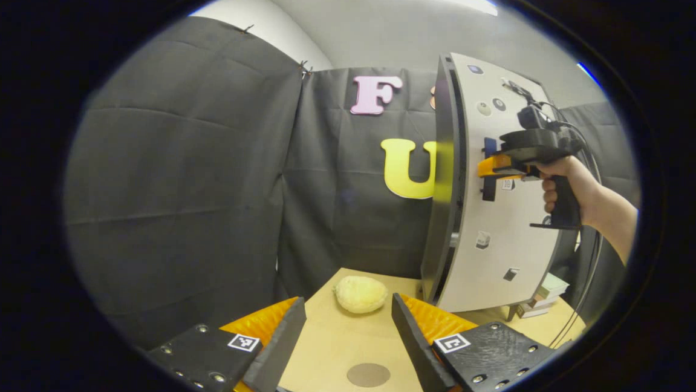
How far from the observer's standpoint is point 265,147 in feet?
2.904

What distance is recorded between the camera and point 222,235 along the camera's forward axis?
68.9 cm

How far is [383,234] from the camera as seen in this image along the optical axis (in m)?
0.905

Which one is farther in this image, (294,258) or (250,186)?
(294,258)

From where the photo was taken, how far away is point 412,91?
96.6 cm

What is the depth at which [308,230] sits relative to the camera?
981mm

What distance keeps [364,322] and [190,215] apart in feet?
2.559

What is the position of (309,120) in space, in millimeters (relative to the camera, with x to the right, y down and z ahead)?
(-220, -492, 1010)

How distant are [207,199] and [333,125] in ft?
2.507

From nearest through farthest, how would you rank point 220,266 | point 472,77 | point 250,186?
point 472,77 → point 220,266 → point 250,186

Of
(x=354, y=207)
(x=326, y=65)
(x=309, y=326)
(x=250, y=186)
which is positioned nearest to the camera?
(x=309, y=326)

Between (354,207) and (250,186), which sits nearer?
(250,186)

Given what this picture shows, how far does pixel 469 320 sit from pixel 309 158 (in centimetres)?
111.7

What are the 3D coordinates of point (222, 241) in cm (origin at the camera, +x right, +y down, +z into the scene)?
(-54.1, 21.3, 68.3)

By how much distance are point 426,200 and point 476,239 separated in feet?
1.556

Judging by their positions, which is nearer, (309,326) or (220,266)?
(309,326)

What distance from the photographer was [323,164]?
0.985 metres

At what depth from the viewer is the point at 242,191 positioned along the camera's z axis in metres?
0.781

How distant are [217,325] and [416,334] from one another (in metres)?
1.030

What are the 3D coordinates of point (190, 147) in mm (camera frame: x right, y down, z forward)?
(-608, -222, 539)

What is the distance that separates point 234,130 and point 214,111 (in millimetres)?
149

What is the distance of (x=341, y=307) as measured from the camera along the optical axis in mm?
597

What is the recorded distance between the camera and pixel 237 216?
2.492 ft
